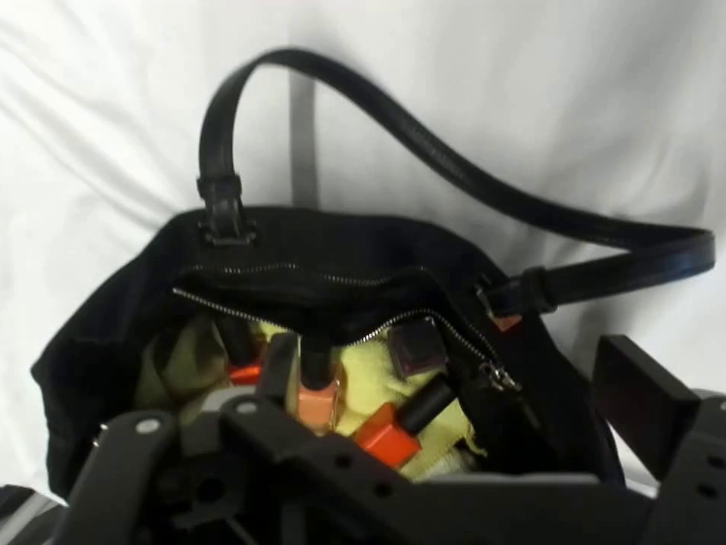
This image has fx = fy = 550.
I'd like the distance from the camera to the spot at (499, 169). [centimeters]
Somewhere near 30.6 cm.
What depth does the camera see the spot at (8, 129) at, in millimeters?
Maybe 358 mm.
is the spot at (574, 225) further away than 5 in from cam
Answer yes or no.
Yes
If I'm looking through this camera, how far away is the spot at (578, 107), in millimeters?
Estimated at 286 mm.
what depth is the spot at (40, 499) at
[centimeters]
102.3 cm.
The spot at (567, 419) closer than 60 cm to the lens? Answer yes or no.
Yes
